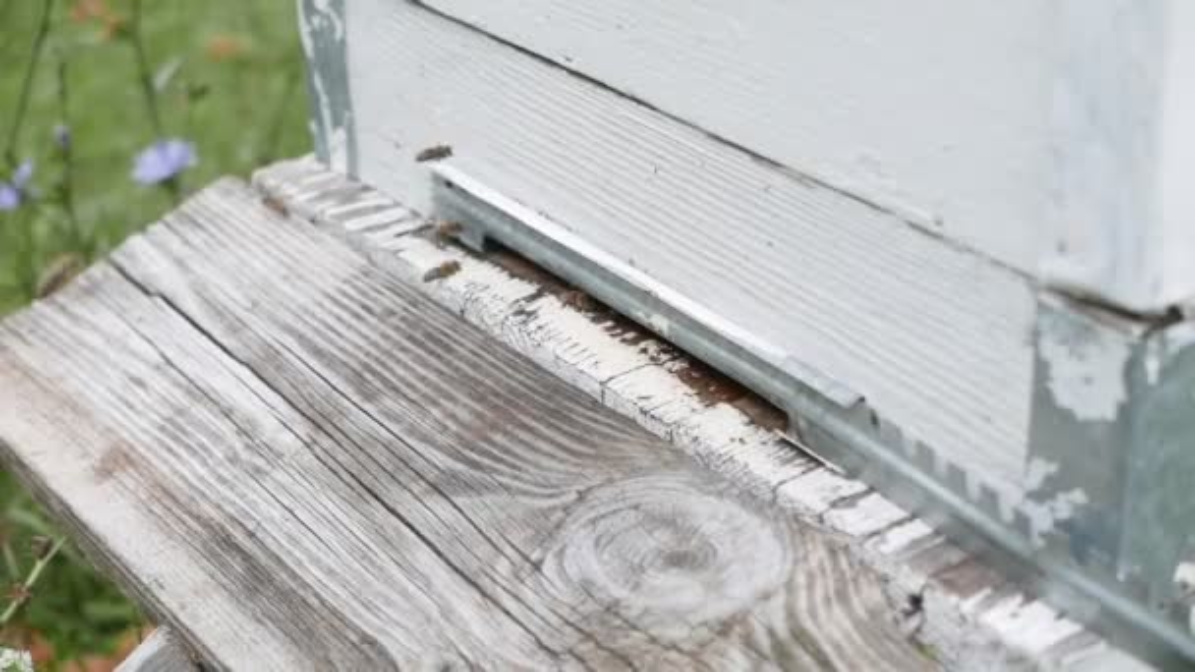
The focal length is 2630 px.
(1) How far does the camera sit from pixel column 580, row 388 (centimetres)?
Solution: Somewhere near 86.0 centimeters.
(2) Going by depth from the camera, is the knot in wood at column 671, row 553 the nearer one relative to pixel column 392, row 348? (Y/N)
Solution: Y.
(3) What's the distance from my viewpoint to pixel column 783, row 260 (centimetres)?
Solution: 79.6 centimeters.
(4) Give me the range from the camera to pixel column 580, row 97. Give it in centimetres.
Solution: Maybe 86.8 centimeters.
